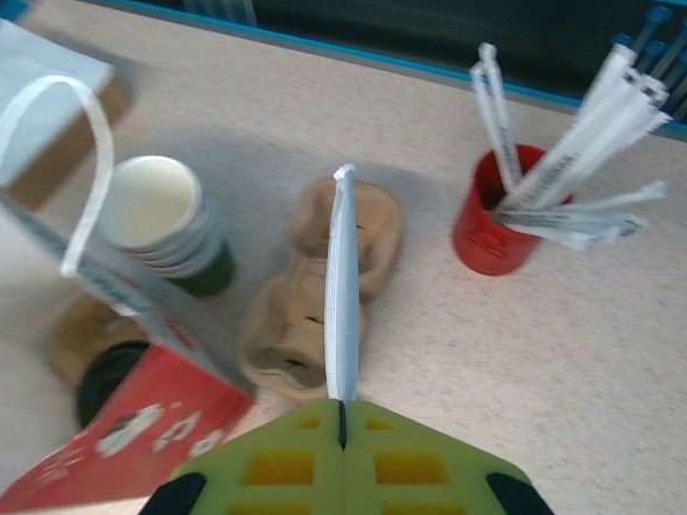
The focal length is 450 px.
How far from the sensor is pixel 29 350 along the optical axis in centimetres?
44.8

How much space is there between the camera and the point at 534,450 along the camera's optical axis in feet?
1.43

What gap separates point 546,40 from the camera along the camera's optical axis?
1.825 ft

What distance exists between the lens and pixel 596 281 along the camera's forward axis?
0.50 meters

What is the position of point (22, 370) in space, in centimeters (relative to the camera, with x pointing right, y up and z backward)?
(-29.3, -10.4, -40.3)

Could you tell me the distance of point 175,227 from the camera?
1.166 feet

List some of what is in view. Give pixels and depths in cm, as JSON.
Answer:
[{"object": "wrapped straw", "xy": [342, 287], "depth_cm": 11.9}]

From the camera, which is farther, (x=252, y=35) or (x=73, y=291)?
(x=252, y=35)

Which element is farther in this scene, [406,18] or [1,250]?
[406,18]

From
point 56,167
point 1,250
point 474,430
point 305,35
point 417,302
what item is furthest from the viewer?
point 305,35

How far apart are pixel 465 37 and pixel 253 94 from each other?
296mm

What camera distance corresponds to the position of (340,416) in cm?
8.1

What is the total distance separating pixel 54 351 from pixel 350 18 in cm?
55.7

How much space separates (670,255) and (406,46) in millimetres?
427

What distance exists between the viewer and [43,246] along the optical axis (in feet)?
0.85

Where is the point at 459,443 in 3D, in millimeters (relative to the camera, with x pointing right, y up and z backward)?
(18, -29, -71)

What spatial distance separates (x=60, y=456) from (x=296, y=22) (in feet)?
2.09

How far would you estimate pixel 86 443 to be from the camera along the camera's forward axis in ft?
0.75
